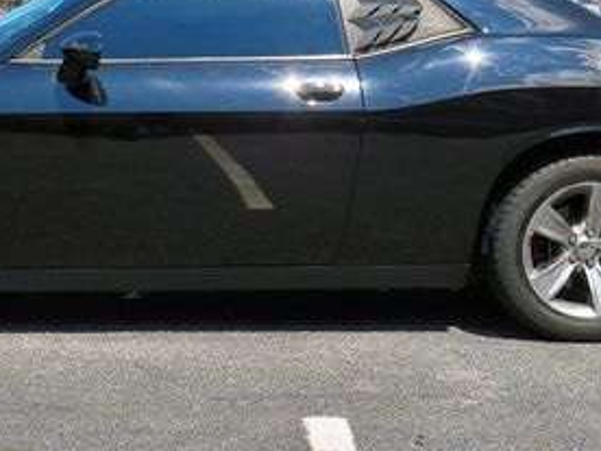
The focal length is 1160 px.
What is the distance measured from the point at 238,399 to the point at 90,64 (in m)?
1.34

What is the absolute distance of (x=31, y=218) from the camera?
4352mm

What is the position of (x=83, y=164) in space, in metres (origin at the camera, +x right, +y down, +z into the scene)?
(-0.82, -0.23, 4.34)

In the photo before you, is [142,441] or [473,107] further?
[473,107]

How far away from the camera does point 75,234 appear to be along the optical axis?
4380 mm

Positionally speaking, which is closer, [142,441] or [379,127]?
[142,441]

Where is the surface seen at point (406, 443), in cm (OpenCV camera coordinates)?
(32, 66, 359)

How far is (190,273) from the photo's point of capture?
4.51 m

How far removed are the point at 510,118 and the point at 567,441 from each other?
1408 mm

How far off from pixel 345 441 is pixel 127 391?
32.8 inches

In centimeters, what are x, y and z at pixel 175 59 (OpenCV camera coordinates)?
(-48, -64, 446)

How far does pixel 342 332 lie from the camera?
485 centimetres

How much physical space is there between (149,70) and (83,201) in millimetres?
560

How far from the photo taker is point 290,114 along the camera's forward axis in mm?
4409

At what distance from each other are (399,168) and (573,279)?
2.88 feet

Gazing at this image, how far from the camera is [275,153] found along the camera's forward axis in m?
4.42

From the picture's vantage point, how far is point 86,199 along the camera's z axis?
4.36 meters

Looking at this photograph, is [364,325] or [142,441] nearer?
[142,441]

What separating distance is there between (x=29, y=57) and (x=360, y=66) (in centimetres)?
128

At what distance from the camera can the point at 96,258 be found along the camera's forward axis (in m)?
4.42

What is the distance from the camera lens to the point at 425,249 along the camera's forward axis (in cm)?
465
